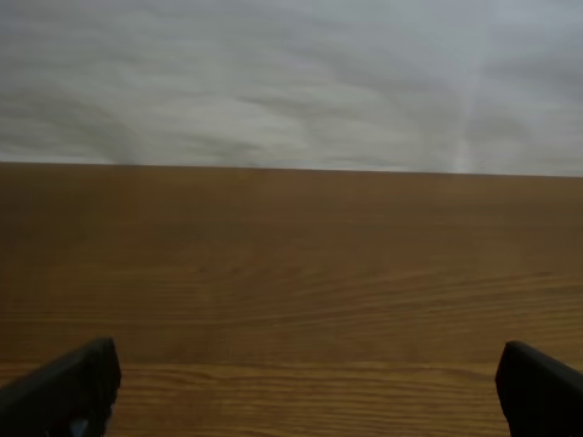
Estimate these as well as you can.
How much farther away does point 528,179 sit than point 522,317, in cm? Roughly is fine.
28 centimetres
Depth reading at point 128,259, in cm? Roughly is fine.
43 centimetres
How much distance lies between point 406,404 and point 281,243, point to point, in cm? Roughly is fine.
23 centimetres
How far does point 406,404 lie from the point of view of this shot, in cm? Roughly is fine.
28 centimetres
Which is closer: point 526,113, point 402,410?
point 402,410
Judging from the image, how far is point 402,410 from point 522,317, in cm? Roughly is fine.
16 centimetres
Guess how far point 281,243 is from the lens. I need it in cm. Roughly is fine.
46 centimetres
